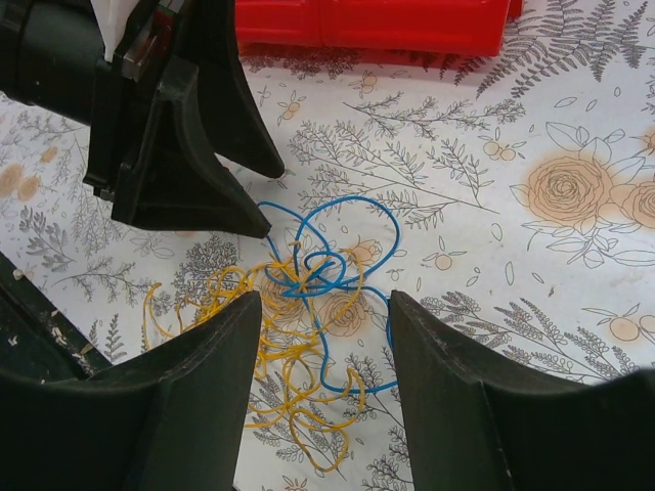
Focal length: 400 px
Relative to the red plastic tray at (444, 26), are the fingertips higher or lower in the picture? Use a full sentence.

The fingertips are lower in the picture.

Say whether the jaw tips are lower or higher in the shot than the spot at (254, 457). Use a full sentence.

The jaw tips are higher in the shot.

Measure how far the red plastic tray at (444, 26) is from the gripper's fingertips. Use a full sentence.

The red plastic tray is located 19.1 centimeters from the end effector's fingertips.

